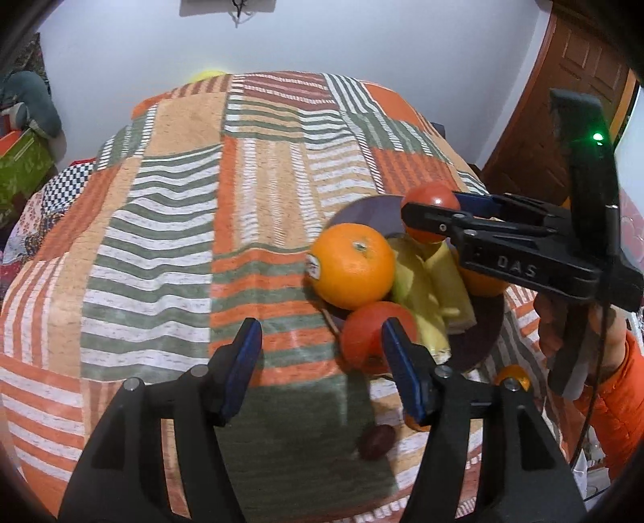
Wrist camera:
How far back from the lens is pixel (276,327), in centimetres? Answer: Approx. 17.1 centimetres
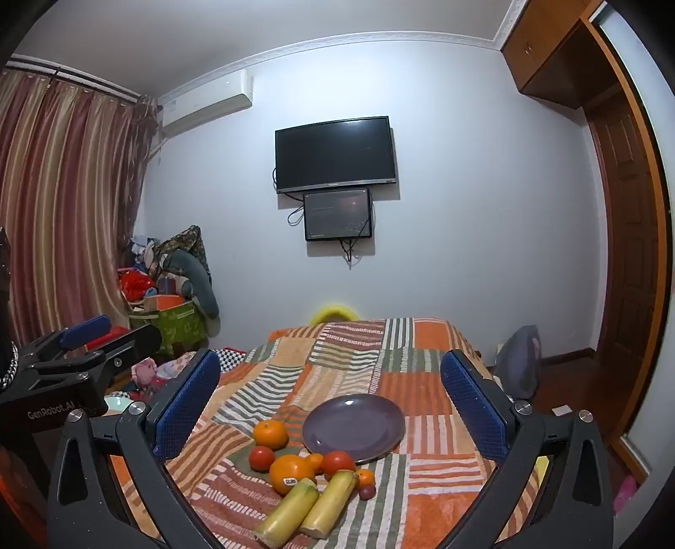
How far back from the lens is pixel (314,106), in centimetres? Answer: Approx. 146.1 centimetres
